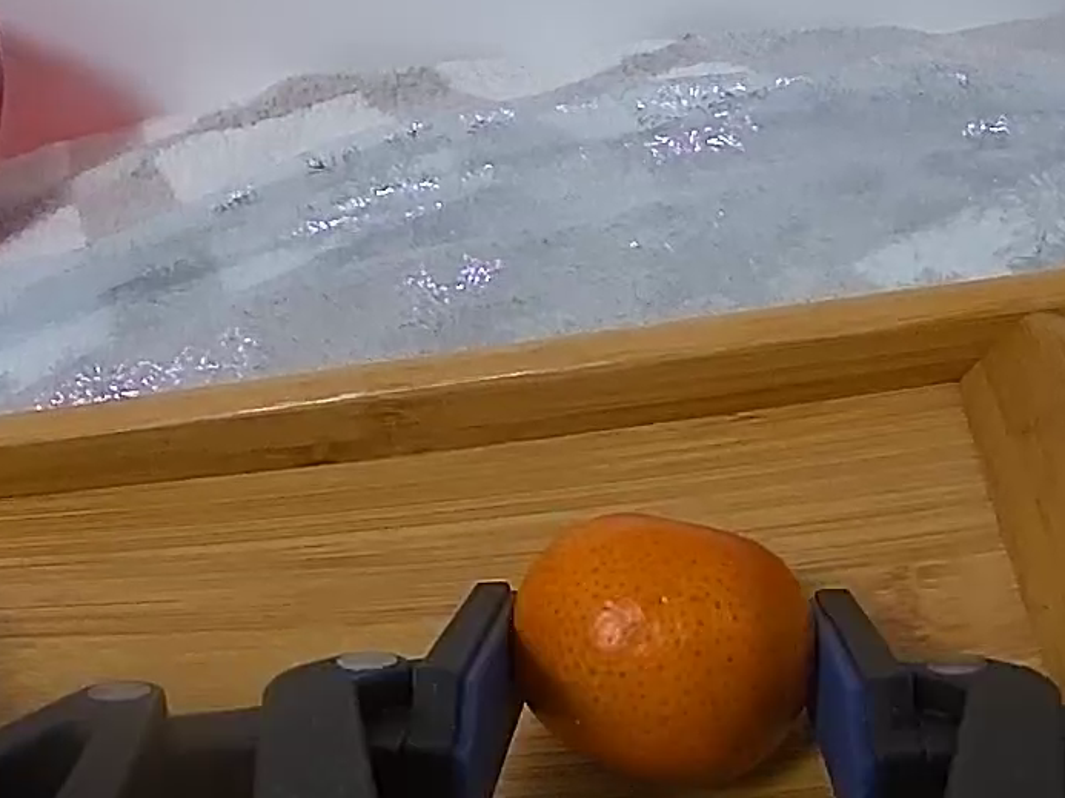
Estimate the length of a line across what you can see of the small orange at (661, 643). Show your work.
Real size: about 3.0 cm
Edges: (646, 779), (675, 522)
Size in pixels = sqrt((675 - 646)^2 + (779 - 522)^2) = 259 px
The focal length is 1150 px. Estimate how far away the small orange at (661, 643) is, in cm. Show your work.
Depth = focal length * real size / size in pixels = 1150 * 3.0 / 259 = 13.3 cm
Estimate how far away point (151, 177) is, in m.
0.442
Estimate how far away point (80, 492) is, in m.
0.239
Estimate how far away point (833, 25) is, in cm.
51.2
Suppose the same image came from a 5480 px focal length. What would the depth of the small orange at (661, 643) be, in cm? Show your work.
Depth = focal length * real size / size in pixels = 5480 * 3.0 / 259 = 63.5 cm
